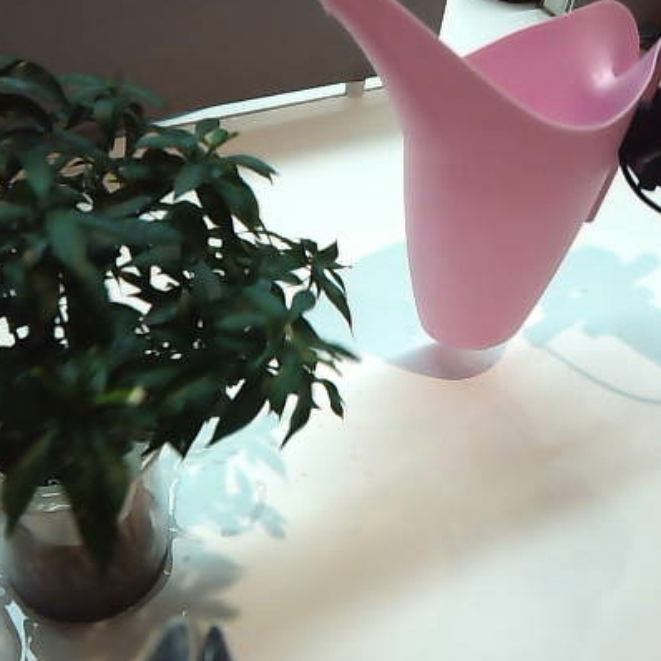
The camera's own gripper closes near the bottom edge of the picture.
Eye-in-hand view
**Tell me the gap between the fingertips and the plant.**
15.1 centimeters

